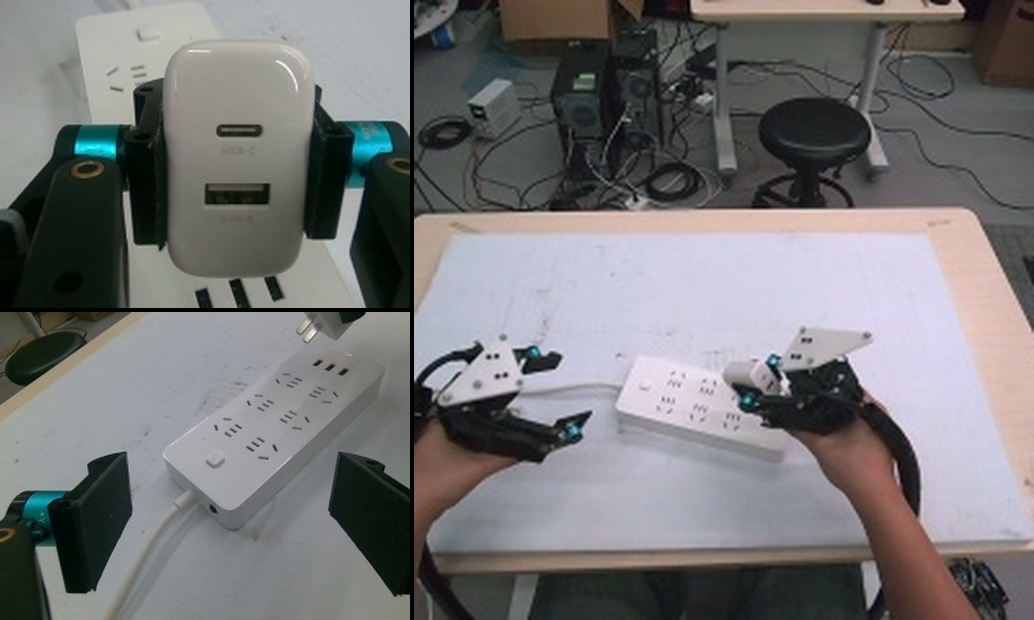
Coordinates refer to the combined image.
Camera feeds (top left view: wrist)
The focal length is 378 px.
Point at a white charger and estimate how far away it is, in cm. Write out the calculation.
Pixel: (237, 156)
Opposite edges: (238, 40), (238, 277)
Size in the image = 277 - 40 = 237 px
Real size ≈ 6.0 cm
Depth = focal length · real size / size in the image = 378 · 6.0 / 237 = 9.6 cm
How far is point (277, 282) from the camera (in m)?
0.15
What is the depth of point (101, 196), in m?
0.07
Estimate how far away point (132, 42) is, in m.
0.23
